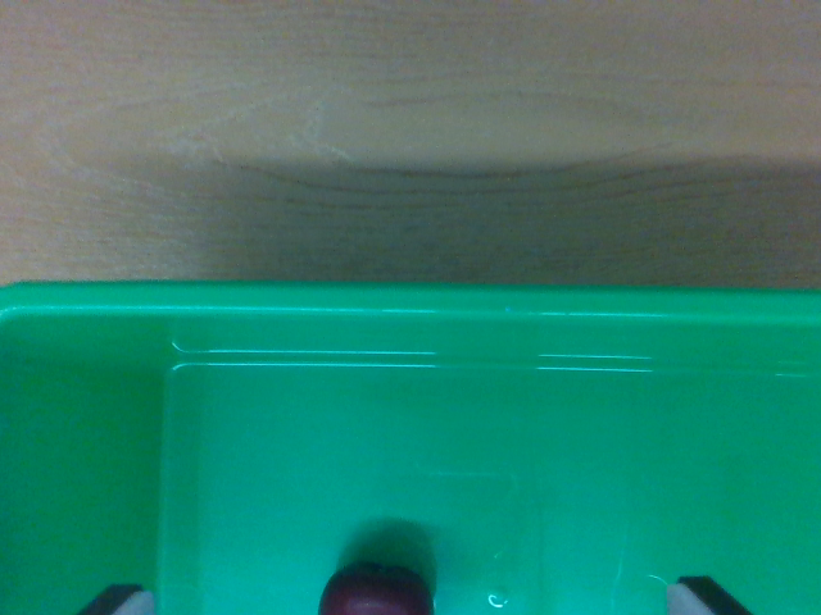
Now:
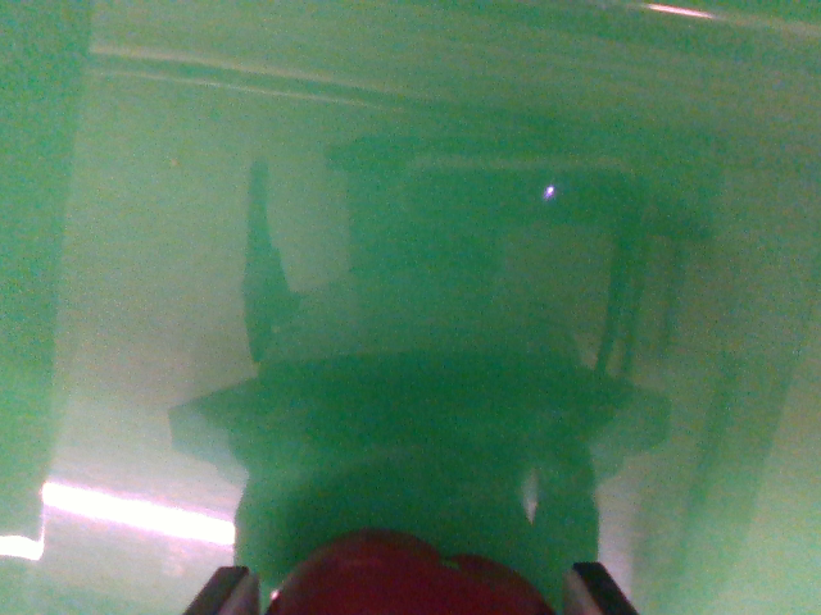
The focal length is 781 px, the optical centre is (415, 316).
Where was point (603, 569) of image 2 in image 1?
on the gripper
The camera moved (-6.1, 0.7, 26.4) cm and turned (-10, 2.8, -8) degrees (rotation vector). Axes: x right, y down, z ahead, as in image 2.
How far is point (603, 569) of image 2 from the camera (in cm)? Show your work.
Match in image 1: it moves with the camera, so can't triangulate
Estimated depth ≈ 14.1 cm
